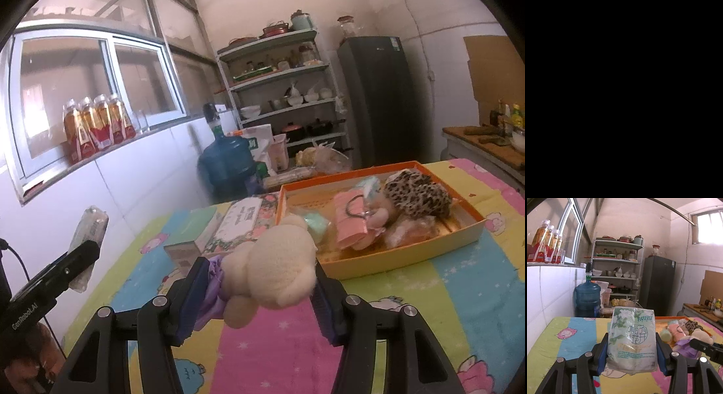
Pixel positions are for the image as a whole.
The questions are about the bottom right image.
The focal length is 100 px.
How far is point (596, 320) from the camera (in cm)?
44.0
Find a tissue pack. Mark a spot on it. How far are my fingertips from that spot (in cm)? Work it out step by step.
Where the fingertips would meet: pixel (631, 335), depth ≈ 13.1 cm
Tissue pack: pixel (632, 340), depth ≈ 9.9 cm
Forward = object depth − fingertip depth = 9.9 − 13.1 = -3.2 cm
Right of the fingertips ≈ 0.1 cm
Down from the fingertips ≈ -0.3 cm
Distance = √(forward² + right² + down²) = √((-3.2)² + 0.1² + (-0.3)²) = 3.2 cm
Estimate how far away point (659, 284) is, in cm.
195.5
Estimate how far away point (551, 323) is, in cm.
33.7
